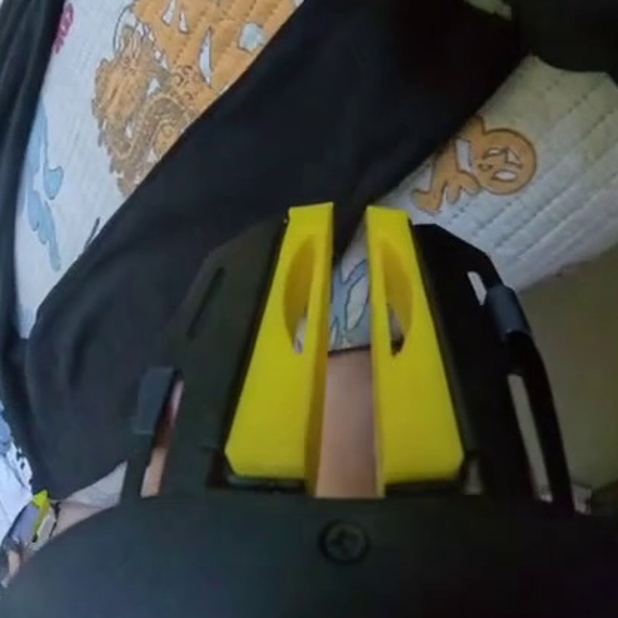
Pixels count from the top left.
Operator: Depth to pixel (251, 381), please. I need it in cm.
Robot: Around 7.7 cm.
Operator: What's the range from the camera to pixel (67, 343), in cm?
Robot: 32.1 cm or so.
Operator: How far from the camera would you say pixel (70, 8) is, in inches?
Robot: 8.8 in or so.
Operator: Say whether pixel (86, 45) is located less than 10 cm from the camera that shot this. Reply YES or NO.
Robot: NO
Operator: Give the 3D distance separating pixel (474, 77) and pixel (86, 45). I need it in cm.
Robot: They're about 25.5 cm apart.
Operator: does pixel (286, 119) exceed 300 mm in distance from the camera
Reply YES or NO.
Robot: NO
